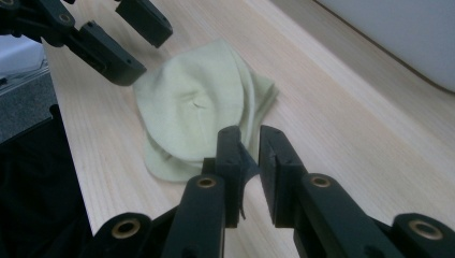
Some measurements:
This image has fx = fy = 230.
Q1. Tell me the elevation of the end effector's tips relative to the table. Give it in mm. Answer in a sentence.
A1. The drop is 41 millimetres.

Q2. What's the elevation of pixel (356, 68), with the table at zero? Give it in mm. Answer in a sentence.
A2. Its height is 0 millimetres.

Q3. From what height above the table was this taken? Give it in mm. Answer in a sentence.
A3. It's 144 millimetres up.

